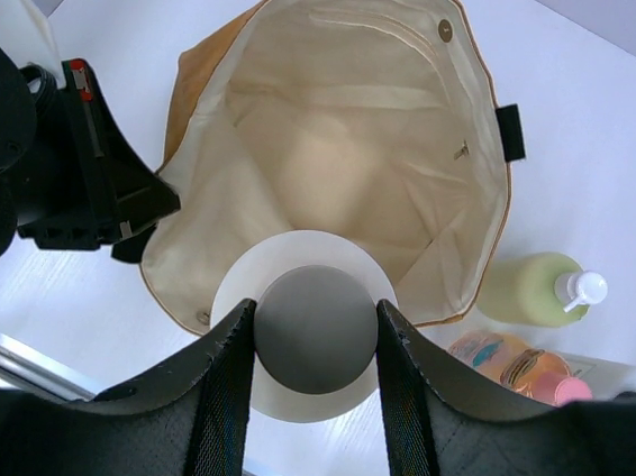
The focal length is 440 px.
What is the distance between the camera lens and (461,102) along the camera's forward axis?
0.333 metres

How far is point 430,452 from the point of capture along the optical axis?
0.071 m

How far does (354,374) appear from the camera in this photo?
130 millimetres

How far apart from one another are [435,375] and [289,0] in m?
0.272

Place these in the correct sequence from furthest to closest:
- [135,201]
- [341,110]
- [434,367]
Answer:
[341,110], [135,201], [434,367]

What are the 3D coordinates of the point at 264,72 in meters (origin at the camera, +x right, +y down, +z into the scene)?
(-0.053, -0.166, 0.442)

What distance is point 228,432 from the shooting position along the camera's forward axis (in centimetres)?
9.9

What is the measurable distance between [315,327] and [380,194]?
403mm

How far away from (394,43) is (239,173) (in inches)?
6.49

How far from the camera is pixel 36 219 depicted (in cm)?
23.1

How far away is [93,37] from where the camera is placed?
1.796 ft

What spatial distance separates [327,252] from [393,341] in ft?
0.169

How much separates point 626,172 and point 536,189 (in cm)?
13.5

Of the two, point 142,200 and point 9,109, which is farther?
point 142,200

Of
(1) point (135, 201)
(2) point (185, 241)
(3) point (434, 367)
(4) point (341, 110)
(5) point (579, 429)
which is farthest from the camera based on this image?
(4) point (341, 110)

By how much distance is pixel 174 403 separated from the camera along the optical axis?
0.069 m

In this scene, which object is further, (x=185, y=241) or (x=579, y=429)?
(x=185, y=241)

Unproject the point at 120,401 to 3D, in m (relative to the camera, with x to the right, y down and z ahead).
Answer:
(-0.031, 0.026, 0.069)

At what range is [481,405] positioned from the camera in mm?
65

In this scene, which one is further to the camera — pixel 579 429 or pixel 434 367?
pixel 434 367

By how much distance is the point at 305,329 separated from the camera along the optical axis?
0.130 metres

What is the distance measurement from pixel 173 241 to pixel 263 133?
24.1cm

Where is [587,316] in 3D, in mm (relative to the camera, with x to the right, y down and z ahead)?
(344, 100, 549)
